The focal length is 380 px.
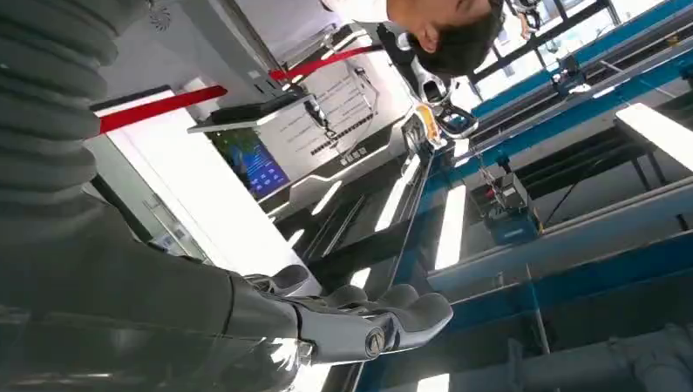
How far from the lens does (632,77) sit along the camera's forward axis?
372.5 centimetres

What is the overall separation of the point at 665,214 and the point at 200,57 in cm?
253.9

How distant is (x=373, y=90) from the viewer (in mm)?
7109

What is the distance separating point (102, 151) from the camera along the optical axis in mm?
3205

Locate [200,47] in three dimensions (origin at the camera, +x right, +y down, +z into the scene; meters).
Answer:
(-0.544, -0.553, 1.404)

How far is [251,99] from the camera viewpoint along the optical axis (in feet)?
4.723

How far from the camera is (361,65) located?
6889 millimetres

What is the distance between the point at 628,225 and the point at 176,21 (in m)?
2.550

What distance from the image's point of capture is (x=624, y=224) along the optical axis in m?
2.183

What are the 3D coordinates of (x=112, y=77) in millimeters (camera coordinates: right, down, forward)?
(-1797, -913, 2894)

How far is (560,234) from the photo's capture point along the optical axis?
2.327 m

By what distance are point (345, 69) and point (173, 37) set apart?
5747 millimetres

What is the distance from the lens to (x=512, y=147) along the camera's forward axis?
4291 mm

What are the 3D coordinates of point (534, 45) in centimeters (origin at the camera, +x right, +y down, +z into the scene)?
(330.2, -263.9, 652.6)

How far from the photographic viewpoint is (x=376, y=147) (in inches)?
303.17

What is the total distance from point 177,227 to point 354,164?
4874mm
